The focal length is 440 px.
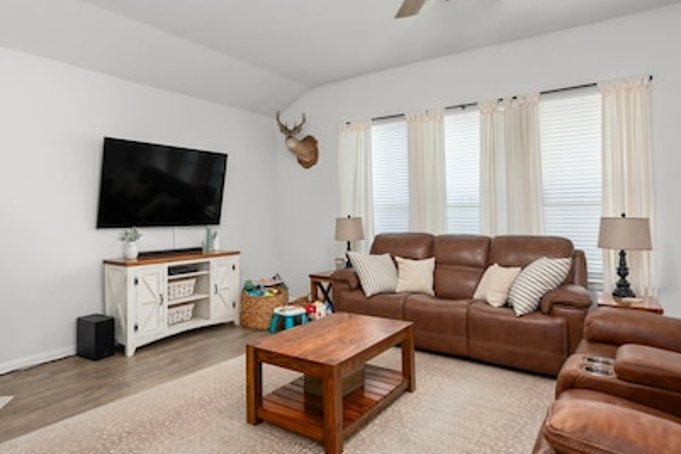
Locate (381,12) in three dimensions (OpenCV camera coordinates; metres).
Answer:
(0.31, -1.75, 3.52)

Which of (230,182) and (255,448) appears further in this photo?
(230,182)

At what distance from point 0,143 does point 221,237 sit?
2509mm

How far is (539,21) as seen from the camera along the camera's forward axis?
12.9 ft

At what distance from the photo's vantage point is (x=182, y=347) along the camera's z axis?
12.9ft

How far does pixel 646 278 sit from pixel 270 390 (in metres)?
3.13

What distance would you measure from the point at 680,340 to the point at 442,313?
1.58m

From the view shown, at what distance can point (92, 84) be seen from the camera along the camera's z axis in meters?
3.69

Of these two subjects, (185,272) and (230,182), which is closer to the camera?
(185,272)

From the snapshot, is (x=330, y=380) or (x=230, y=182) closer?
(x=330, y=380)

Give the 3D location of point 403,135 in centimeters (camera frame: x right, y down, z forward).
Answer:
(67, -106, 505)

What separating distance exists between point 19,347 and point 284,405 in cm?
230

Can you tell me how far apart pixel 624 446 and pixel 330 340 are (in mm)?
1715

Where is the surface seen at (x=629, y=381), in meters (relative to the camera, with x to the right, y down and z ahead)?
(1.15, 0.62, 1.99)

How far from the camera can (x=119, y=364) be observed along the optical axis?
135 inches

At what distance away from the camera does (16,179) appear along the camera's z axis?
3.18 m

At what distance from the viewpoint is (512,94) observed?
441 centimetres

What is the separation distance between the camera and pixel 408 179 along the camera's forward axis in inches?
196

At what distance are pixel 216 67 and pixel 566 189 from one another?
3.59 m

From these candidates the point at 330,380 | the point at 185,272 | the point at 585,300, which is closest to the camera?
the point at 330,380

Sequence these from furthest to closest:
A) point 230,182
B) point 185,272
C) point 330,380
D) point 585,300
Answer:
point 230,182 → point 185,272 → point 585,300 → point 330,380

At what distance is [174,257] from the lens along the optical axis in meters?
4.08

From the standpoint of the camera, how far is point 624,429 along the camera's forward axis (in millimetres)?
1185
